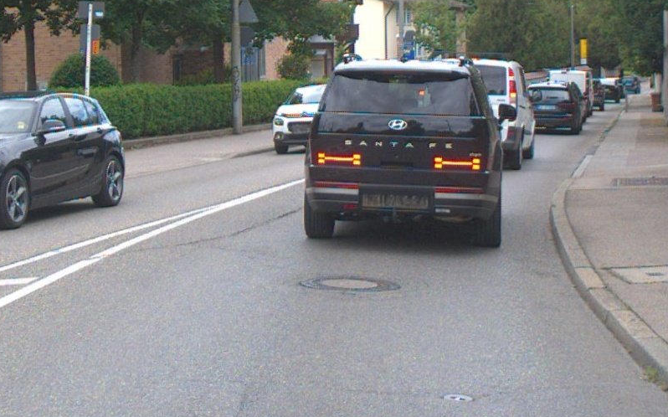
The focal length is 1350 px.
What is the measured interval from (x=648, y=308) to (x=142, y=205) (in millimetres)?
8664

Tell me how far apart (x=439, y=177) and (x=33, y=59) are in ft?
106

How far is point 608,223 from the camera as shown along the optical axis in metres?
14.2

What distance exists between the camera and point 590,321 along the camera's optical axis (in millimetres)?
9509

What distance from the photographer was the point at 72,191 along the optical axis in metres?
15.4

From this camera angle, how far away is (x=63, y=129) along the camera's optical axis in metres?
15.4

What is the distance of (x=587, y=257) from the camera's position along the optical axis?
38.8ft

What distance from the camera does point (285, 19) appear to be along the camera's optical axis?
49.8 meters

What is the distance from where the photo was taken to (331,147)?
1230 cm

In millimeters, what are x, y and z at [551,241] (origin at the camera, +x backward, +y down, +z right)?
(-13863, 302, 2156)

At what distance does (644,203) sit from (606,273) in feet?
17.6

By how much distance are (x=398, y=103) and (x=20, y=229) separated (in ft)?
13.7

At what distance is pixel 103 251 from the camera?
1203 cm

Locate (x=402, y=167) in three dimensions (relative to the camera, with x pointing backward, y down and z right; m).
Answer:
(-12.18, -0.35, 0.60)

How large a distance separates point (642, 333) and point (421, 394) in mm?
1933

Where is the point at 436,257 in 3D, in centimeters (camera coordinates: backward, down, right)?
(-1240, 41, 91)

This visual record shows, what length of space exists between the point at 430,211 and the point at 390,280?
1.15m

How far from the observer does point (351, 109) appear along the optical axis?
12232 mm
